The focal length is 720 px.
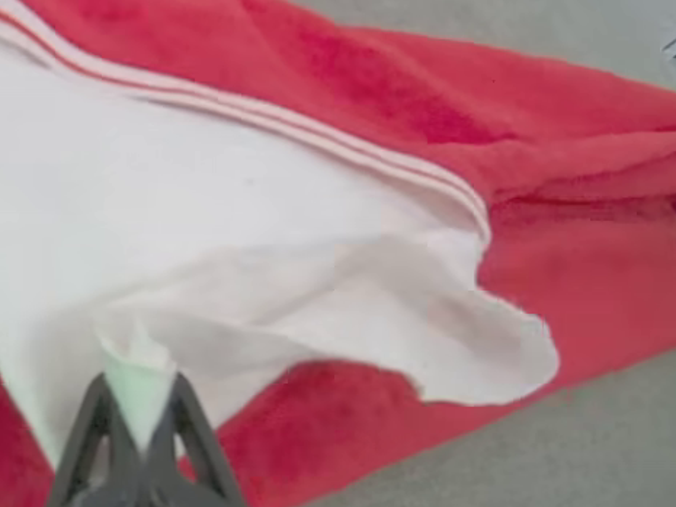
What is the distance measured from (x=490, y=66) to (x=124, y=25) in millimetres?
168

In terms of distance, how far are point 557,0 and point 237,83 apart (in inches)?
11.81

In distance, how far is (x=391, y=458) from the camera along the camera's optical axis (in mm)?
203

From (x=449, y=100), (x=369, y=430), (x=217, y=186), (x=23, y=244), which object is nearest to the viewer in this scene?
(x=23, y=244)

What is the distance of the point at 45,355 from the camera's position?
0.338 ft

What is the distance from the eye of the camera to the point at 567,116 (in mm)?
316

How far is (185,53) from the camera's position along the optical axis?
17.6 cm

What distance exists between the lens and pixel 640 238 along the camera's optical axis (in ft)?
1.12

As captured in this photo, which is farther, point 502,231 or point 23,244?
point 502,231

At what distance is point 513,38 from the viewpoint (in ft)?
1.21

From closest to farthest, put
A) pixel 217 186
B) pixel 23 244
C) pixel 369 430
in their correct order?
pixel 23 244 < pixel 217 186 < pixel 369 430

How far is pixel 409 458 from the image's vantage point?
0.689 feet

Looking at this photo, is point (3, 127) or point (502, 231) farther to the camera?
point (502, 231)

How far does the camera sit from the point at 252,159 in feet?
0.53

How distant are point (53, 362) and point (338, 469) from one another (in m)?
0.10

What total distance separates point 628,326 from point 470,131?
0.11 meters

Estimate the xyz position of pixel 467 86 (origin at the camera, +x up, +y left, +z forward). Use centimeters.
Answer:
(6.0, -4.4, 28.0)

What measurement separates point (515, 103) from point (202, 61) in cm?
15.4

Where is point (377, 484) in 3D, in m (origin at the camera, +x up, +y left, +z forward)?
(-0.062, -0.010, 0.200)

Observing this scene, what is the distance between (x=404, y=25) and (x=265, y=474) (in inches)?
8.02

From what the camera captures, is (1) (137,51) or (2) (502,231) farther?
(2) (502,231)

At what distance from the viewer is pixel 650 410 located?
0.31m

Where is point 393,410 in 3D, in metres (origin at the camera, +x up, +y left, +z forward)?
(-0.043, -0.014, 0.206)
